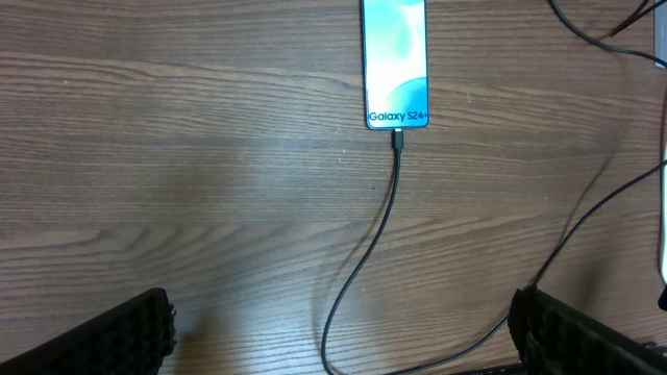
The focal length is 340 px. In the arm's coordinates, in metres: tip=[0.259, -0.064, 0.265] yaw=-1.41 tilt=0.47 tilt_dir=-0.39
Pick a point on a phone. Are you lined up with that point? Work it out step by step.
Phone: pixel (394, 52)
Spot straight below the gripper: (266, 203)
Offset right in the image ≈ 0.140 m
Offset up in the image ≈ 0.167 m
Image right, in the arm's axes = (cos(yaw), sin(yaw)) = (cos(-1.41), sin(-1.41)) = (0.160, -0.987)
Image up, in the arm's axes = (-sin(yaw), cos(yaw)) = (0.987, 0.160)
Move = offset right × image right + offset up × image up = 0.140 × (0.160, -0.987) + 0.167 × (0.987, 0.160) = (0.187, -0.111) m
Goal = tip + move = (0.259, -0.064) + (0.187, -0.111) = (0.446, -0.175) m
Distance to move = √(0.187² + (-0.111)²) = 0.217 m
Lined up (within 0.02 m)? 0.217 ≥ 0.02, so no
